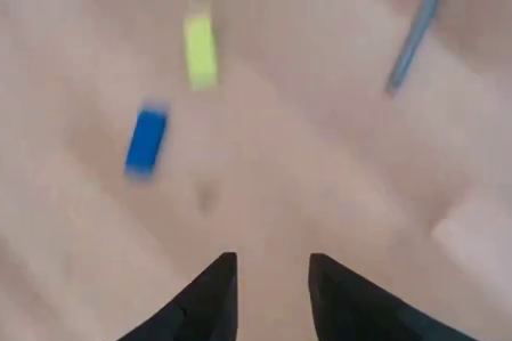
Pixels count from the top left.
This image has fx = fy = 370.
### Which side of the gripper, left or right, faces toward the yellow eraser at (198, 33) in the camera image? Answer in JSON.
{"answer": "left"}

### Is the gripper's right side, from the camera's view, the side facing the yellow eraser at (198, 33)? Answer in JSON.
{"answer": "no"}

